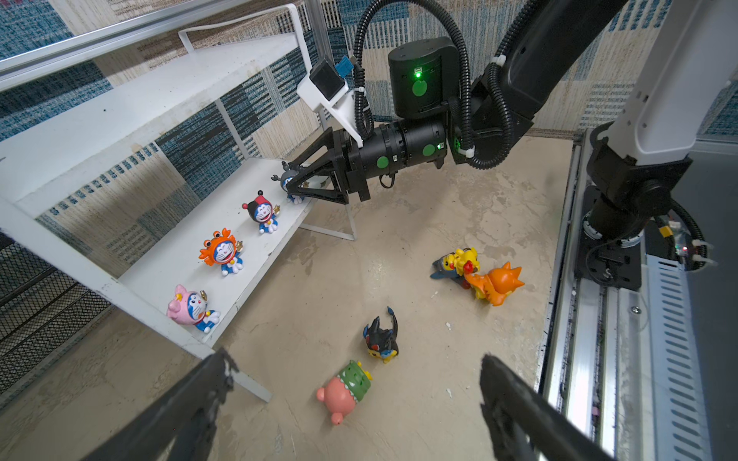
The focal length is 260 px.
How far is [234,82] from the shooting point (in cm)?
23.7

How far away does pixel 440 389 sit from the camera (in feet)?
1.075

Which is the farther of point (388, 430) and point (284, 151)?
point (284, 151)

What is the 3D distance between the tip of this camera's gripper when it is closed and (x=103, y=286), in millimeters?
183

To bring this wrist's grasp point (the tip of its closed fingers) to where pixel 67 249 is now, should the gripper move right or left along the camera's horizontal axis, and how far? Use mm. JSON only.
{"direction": "left", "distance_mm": 169}

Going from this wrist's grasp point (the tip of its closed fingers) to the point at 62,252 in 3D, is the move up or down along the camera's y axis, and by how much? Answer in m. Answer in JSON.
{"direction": "up", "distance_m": 0.034}

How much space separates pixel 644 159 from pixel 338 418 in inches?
17.68

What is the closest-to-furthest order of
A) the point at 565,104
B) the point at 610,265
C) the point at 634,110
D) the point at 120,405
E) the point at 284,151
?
the point at 634,110
the point at 610,265
the point at 120,405
the point at 565,104
the point at 284,151

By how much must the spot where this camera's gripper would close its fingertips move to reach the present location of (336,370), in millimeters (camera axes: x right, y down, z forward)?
(-25, 147, 275)

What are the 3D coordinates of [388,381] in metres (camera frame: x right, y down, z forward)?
(0.046, 0.200, 0.346)

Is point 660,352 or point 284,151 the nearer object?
point 660,352

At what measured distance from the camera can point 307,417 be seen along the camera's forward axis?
0.338 meters

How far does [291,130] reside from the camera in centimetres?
84.3

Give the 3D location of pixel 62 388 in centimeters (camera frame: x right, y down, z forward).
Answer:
(-50.2, 27.0, 44.5)

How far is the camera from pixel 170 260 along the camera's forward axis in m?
0.347

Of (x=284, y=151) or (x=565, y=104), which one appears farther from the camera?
(x=284, y=151)

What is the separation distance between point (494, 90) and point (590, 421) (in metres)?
0.350

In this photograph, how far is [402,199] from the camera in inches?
22.67

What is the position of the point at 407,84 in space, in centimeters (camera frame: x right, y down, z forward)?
(5.6, -13.6, 27.2)

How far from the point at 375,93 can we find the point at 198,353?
83.0 centimetres

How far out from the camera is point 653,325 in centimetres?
32.4

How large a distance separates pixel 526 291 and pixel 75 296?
2.619 feet

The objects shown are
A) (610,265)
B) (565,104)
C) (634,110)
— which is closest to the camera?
(634,110)

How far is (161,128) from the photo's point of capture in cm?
19.0

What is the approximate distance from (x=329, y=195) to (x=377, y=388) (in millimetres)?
246

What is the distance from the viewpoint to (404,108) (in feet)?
0.952

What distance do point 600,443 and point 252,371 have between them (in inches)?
16.96
